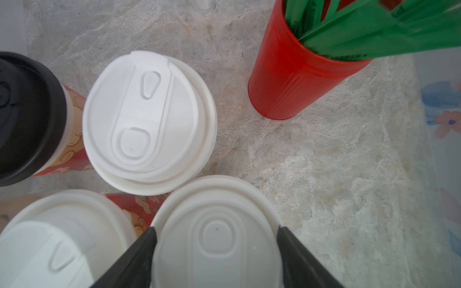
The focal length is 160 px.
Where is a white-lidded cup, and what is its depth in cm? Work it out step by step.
Position in the image: (151, 120)
Endpoints: (130, 192), (169, 57)
Apparent size = √((169 - 130)² + (192 - 57)²) = 141 px
Physical size ≈ 8.3 cm
Depth = focal length × physical size / apparent size = 160 × 8.3 / 141 = 9.4 cm
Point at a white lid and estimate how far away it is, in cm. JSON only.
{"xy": [216, 222], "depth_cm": 8.5}
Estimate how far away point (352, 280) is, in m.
0.25
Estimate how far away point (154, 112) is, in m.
0.10
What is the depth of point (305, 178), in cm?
26.9
